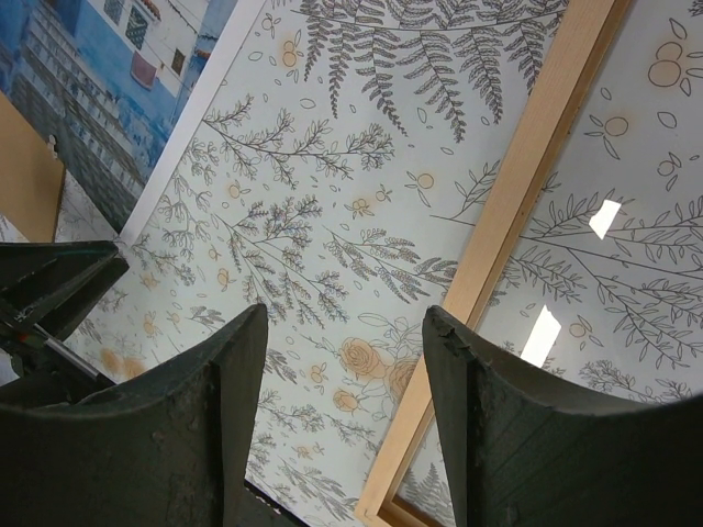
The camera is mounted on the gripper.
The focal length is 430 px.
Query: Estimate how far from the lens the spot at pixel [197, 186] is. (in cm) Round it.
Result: About 31 cm.
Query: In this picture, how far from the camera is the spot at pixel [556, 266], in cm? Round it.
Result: Around 21 cm.
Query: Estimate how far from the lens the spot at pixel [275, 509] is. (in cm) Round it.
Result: Close to 37 cm.
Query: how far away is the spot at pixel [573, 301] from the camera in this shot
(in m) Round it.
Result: Approximately 0.21 m.
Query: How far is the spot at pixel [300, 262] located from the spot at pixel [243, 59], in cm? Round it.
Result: 13 cm or so.
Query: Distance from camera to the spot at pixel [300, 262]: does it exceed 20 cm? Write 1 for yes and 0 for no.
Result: 1
